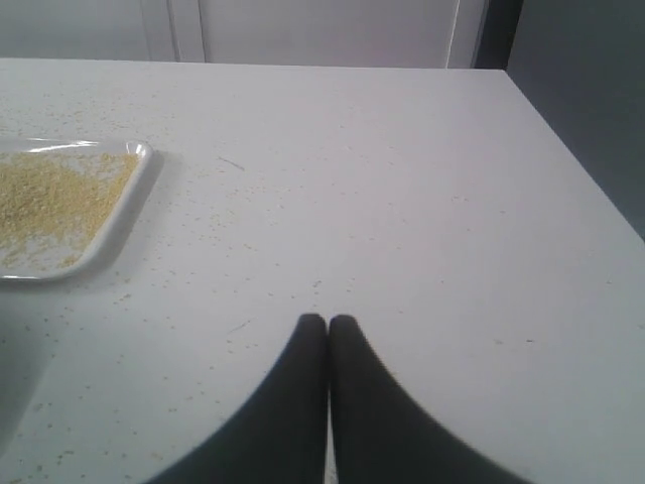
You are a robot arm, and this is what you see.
How far off is the point at 227,298 from whoever took this picture, in millimetres?
337mm.
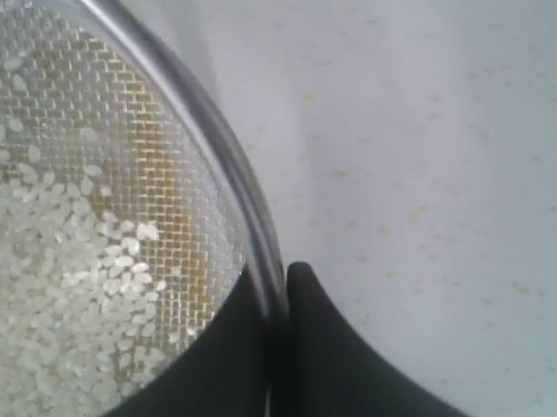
How far off is the point at 273,113 from whoever took this picture, in millimetres?
149mm.
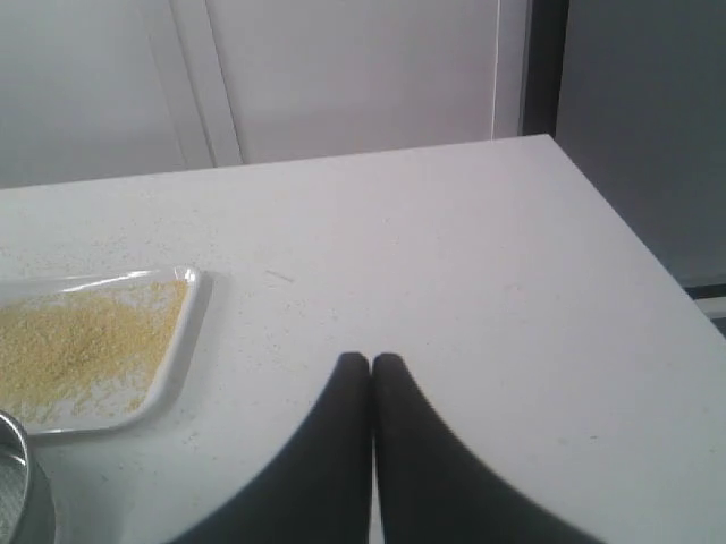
How far off is the point at 593,249 from whoever took this picture, in millimetres?
538mm.
